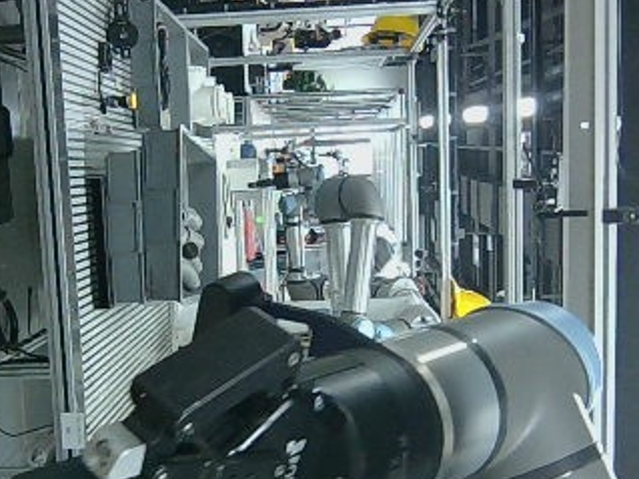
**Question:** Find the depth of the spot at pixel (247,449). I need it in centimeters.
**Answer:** 35.2 cm

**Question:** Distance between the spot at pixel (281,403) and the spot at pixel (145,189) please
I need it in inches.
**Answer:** 73.3 in

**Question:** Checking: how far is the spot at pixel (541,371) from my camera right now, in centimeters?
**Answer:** 46.9 cm

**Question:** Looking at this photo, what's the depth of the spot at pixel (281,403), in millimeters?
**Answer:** 361 mm

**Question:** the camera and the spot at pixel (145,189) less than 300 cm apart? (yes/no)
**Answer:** Yes

